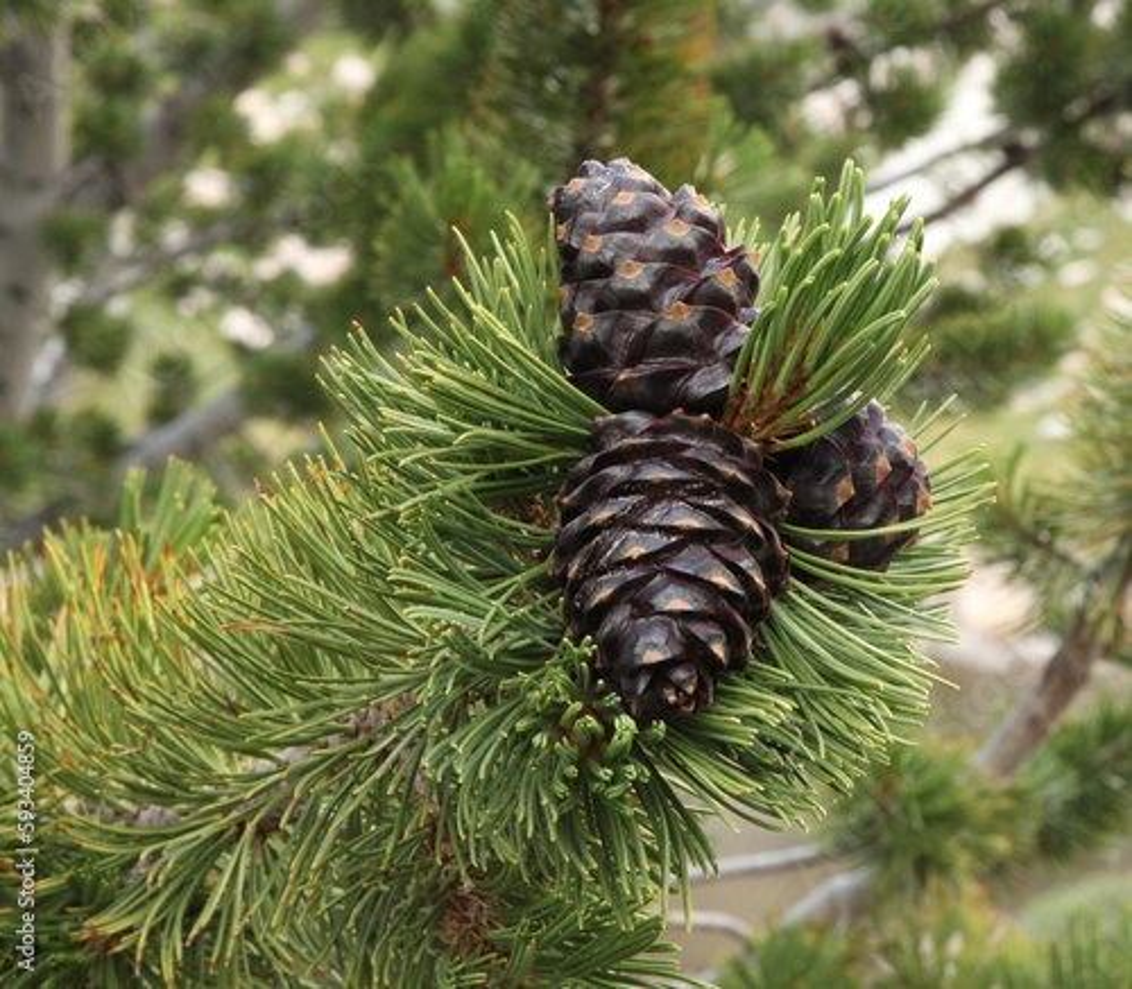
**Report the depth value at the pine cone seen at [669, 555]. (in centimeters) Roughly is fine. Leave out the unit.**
46

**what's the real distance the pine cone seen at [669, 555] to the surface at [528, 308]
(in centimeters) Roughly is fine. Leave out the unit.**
7

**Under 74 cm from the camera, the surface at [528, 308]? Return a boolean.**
True

